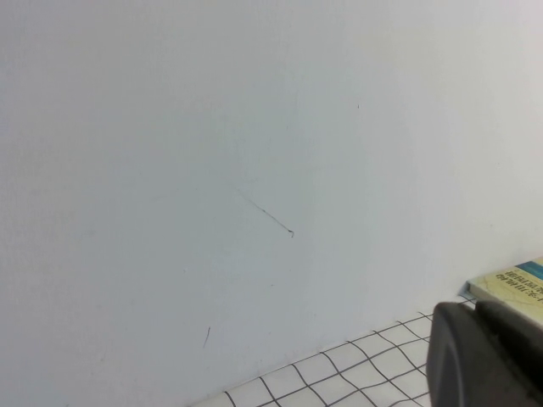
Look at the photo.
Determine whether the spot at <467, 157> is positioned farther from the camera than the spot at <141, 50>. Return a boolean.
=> true
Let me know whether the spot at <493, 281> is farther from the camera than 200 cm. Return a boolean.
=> false
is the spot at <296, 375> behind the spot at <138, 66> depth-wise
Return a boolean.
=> true
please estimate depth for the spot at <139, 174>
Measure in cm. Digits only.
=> 48.9
